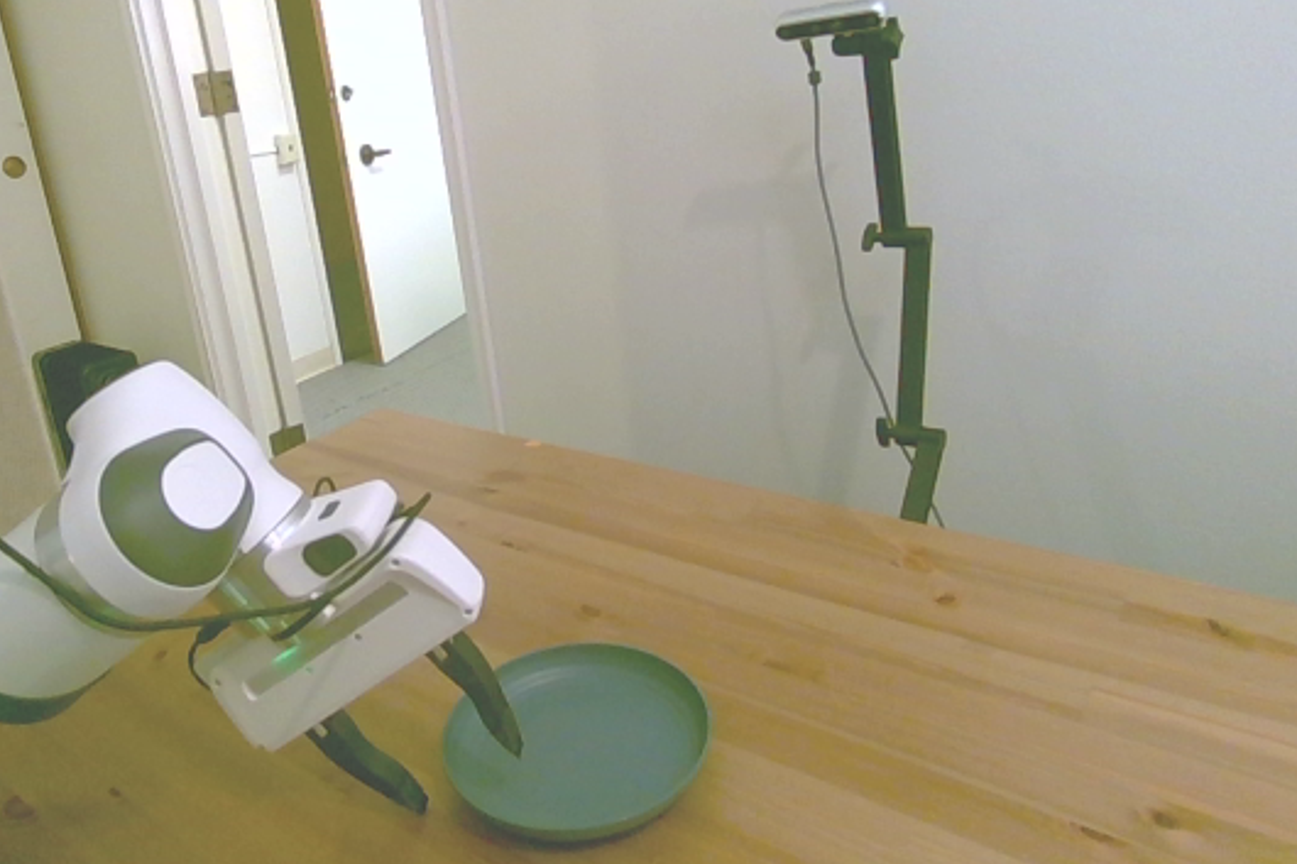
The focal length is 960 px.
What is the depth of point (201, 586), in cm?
51.1
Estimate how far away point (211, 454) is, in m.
0.55
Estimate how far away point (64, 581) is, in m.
0.49
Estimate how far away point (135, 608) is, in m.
0.50
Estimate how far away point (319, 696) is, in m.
0.63
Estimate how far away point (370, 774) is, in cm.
64.9
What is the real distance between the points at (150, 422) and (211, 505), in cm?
7.2
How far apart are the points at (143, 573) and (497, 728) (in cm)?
26.4
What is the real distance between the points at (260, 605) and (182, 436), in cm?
12.3
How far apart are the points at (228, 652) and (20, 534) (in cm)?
17.5
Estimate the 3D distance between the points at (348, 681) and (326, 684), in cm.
1.5
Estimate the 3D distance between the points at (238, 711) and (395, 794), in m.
0.12
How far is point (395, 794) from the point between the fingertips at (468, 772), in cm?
5.2
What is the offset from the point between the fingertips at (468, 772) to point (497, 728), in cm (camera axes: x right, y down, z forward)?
2.0, -4.1, -2.6
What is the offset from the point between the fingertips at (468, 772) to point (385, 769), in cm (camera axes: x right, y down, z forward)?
-5.6, -0.3, -0.2
